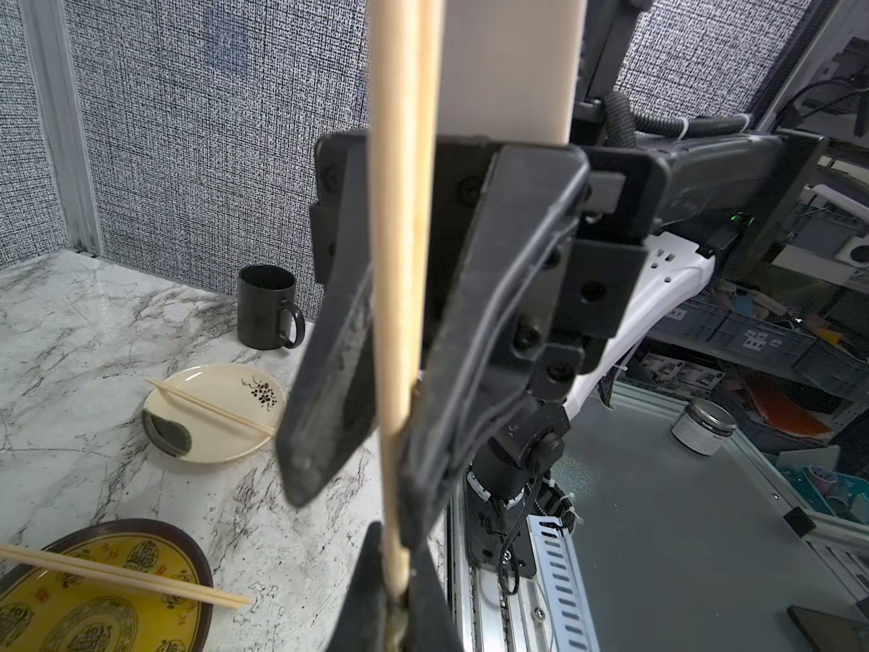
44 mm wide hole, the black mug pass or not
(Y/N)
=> N
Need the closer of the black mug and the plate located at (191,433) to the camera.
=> the plate
